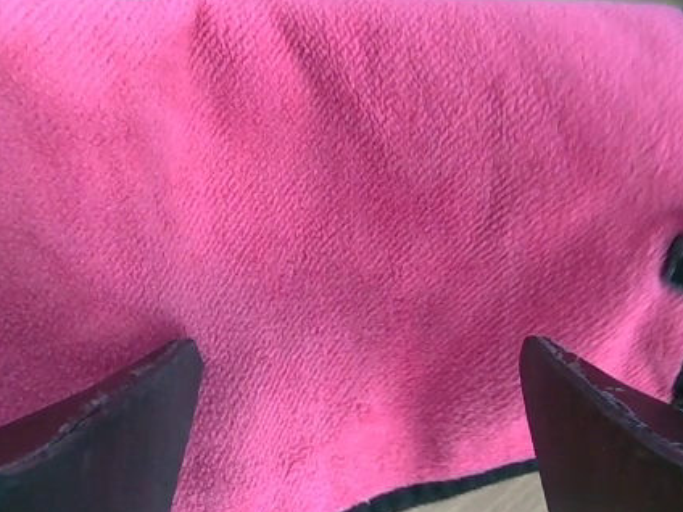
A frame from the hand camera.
Point column 289, row 380 is at a depth of 15.6 cm.
The actual distance between point column 289, row 380 and point column 21, row 52 is close to 9.1 cm.
Taking point column 21, row 52 as the reference, point column 459, row 168 is farther away by 2.7 cm.
The distance separating point column 21, row 319 and point column 434, row 136 is roughly 9.8 cm.
Of the two, point column 21, row 319 and point column 434, row 136, the farther is point column 434, row 136.
From where the picture was taken, point column 654, row 92 is about 14.7 cm away.
Point column 255, row 47 lies at a distance from point column 459, row 168 of about 5.5 cm.
